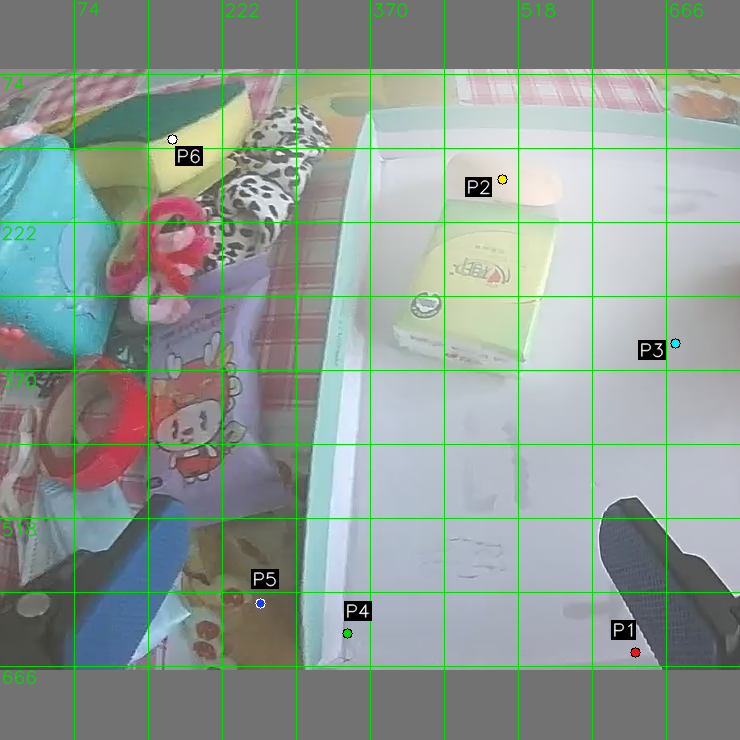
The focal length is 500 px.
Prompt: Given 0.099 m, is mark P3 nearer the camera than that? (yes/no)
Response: no

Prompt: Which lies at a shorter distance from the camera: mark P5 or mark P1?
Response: mark P1

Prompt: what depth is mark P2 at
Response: approximately 0.176 m

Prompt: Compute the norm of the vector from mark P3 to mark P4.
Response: approximately 0.159 m

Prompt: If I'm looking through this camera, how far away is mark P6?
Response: approximately 0.181 m

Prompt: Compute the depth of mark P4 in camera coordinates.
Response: approximately 0.146 m

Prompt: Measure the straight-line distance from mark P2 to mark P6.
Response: approximately 0.136 m

